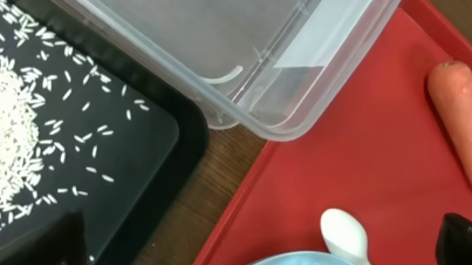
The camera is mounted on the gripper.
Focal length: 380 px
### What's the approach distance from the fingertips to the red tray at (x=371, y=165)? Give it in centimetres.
The red tray at (x=371, y=165): 18.8 cm.

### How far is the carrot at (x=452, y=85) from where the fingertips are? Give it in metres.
It measures 0.267 m.

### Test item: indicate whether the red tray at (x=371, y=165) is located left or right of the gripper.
I'm going with right.

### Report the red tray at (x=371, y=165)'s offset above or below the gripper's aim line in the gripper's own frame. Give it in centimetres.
In the gripper's own frame, the vertical correction needed to align with the red tray at (x=371, y=165) is 11.7 cm down.

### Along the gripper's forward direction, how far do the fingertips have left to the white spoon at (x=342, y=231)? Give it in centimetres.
About 14.8 cm, forward only.

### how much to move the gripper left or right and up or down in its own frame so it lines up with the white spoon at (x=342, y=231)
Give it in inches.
Move the gripper 2.4 in right and 5.9 in down.

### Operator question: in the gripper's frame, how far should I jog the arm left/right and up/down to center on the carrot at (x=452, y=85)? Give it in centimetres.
The sideways and vertical offset from the gripper's axis to the carrot at (x=452, y=85) is 15.3 cm right and 5.4 cm down.

